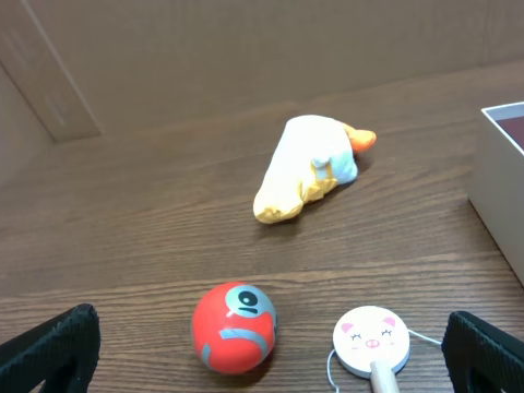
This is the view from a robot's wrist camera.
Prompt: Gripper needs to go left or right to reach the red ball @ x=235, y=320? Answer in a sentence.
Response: Relative to the end effector, the red ball @ x=235, y=320 falls on the left.

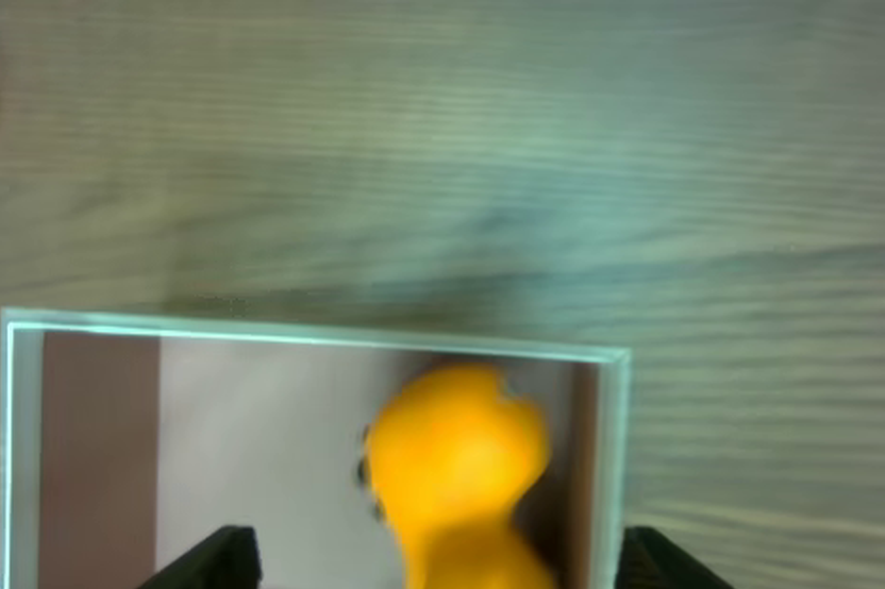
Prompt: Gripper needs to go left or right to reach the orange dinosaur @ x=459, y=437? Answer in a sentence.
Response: Relative to the end effector, the orange dinosaur @ x=459, y=437 falls on the right.

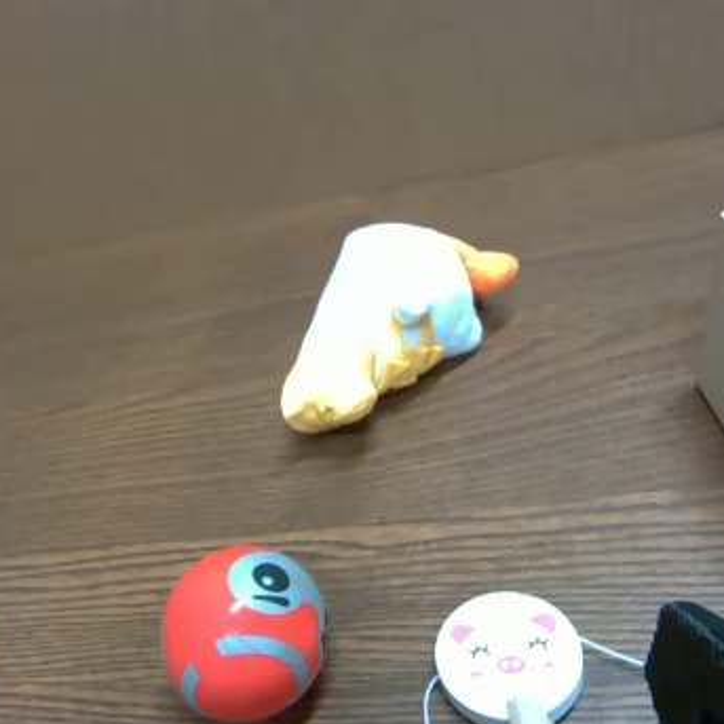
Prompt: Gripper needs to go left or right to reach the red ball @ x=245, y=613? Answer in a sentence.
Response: Relative to the end effector, the red ball @ x=245, y=613 falls on the left.

